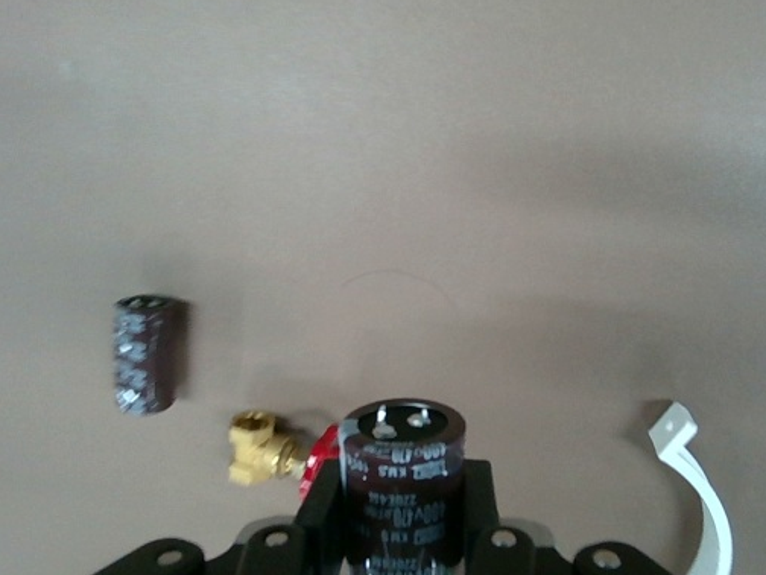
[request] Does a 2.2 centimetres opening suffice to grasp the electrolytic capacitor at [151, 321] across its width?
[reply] nope
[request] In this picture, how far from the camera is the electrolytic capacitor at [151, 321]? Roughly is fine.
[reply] 31 centimetres
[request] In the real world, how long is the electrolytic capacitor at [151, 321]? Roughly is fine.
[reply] 7 centimetres
